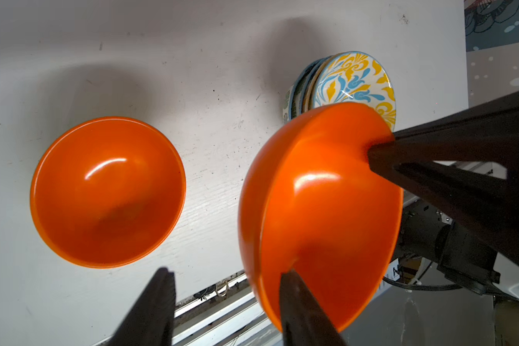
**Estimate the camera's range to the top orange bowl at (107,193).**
About 0.25 metres from the camera.

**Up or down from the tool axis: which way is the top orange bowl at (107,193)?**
Move down.

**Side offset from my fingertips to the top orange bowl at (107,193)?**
Close to 0.12 metres to the left.

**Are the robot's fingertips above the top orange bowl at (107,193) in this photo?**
No.

